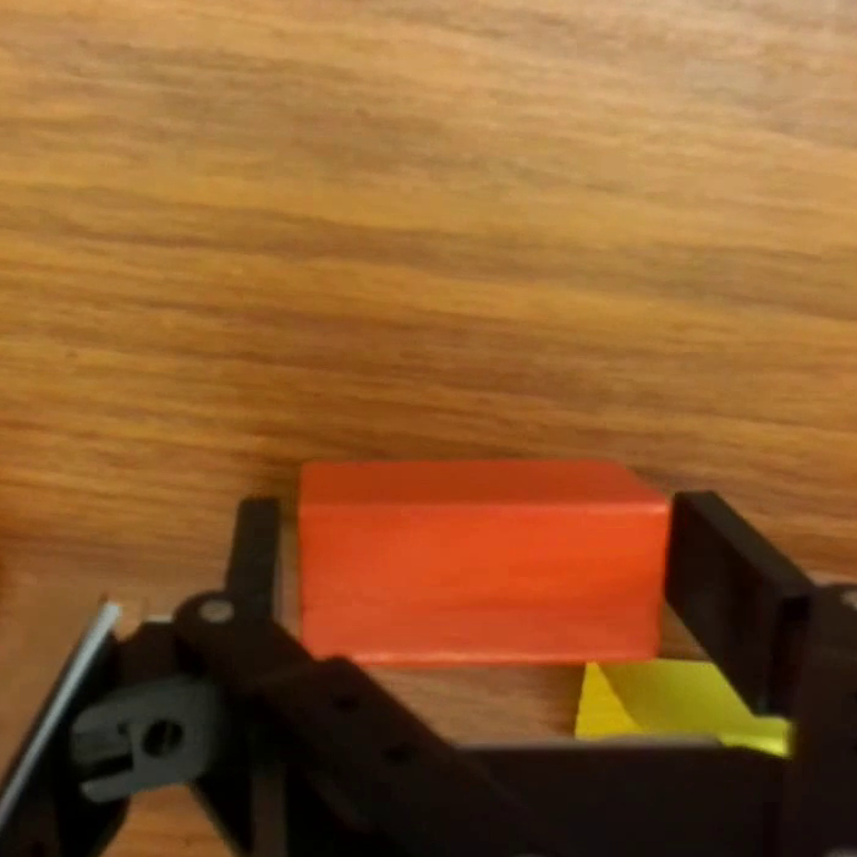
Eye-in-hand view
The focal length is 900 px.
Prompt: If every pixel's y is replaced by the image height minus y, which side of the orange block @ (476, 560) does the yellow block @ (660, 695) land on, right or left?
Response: Right

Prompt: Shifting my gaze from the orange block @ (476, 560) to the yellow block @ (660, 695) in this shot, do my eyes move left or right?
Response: Right

